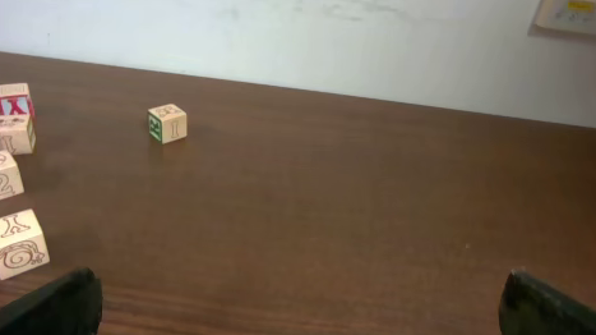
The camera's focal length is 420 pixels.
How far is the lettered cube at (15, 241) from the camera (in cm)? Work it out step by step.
Real size ≈ 3.9 cm
Opposite edges: (7, 216), (25, 269)
Size in the image = sqrt((25 - 7)^2 + (269 - 216)^2) = 56 px
Distance = focal length * real size / size in the image = 420 * 3.9 / 56 = 29.2 cm
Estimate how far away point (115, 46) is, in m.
0.607
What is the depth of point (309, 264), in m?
0.326
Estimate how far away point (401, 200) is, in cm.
41.9
